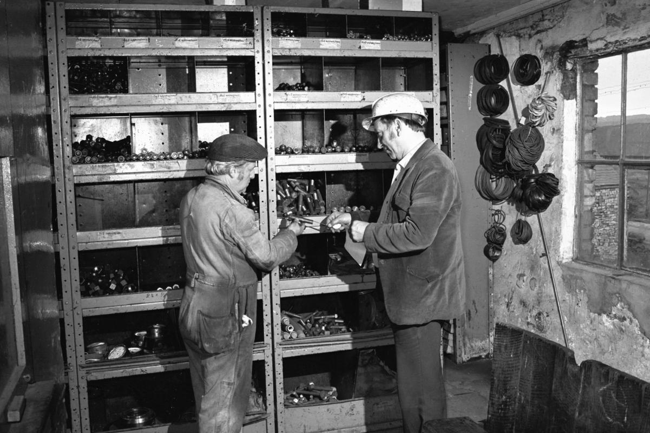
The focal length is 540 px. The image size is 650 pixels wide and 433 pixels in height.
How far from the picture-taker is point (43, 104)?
8.22ft

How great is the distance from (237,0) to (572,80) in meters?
2.56

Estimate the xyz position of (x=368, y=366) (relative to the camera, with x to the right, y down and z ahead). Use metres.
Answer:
(0.31, 1.07, 3.84)

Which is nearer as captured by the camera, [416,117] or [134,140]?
[416,117]

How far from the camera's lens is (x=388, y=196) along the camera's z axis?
109 inches

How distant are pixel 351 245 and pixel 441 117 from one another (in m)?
2.44

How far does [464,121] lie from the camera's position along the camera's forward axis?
4.73 metres

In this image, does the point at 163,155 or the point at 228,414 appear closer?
the point at 228,414

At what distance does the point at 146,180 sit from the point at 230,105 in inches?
33.7

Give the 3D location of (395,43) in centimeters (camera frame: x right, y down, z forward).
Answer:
(47, -115, 358)

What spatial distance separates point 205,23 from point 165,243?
1544 millimetres

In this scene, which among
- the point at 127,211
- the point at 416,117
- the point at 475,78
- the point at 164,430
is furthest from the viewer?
the point at 475,78

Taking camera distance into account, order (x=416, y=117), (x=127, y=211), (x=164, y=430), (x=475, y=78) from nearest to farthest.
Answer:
(x=416, y=117) → (x=164, y=430) → (x=127, y=211) → (x=475, y=78)

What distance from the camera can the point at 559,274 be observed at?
4223 millimetres

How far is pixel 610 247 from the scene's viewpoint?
389cm

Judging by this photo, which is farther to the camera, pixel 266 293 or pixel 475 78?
pixel 475 78

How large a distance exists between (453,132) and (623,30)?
4.97 feet

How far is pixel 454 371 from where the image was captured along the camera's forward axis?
15.2 ft

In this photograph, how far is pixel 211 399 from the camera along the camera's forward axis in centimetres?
267

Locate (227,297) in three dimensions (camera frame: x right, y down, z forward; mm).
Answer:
(-481, 402, 2664)

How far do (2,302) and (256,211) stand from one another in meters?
2.33

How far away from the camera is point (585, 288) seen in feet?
13.0

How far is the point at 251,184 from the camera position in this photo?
3936mm
